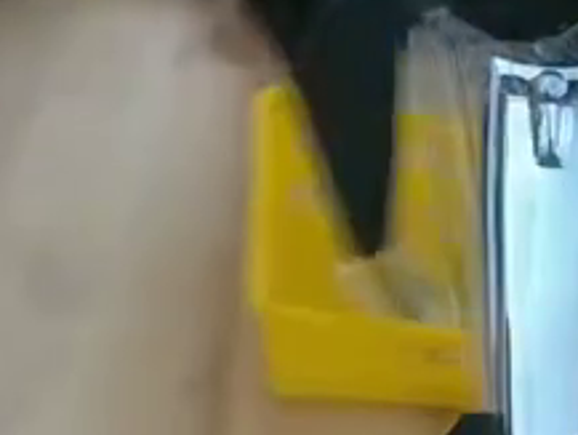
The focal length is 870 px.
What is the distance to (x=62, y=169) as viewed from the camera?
1.206 feet

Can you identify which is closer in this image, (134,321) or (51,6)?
(134,321)

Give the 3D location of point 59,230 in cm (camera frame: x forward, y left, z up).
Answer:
(34.3, 8.1, -0.6)

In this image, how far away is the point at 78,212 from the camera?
35.2cm

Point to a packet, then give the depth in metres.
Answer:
[536,388], 0.096 metres

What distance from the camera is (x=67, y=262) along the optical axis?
0.333 meters

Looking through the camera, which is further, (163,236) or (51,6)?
(51,6)

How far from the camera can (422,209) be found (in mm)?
360

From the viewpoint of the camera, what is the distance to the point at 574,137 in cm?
9.7

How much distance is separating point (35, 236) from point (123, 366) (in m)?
0.066

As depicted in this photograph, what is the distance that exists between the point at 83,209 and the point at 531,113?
278 mm

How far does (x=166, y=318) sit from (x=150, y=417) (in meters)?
0.042

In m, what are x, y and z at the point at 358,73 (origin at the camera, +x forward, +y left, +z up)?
(0.139, -0.011, 0.022)

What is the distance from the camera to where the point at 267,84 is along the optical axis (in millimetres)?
435

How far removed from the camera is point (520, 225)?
0.098 metres

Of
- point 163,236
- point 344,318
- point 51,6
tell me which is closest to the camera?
point 344,318

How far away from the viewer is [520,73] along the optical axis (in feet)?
0.312
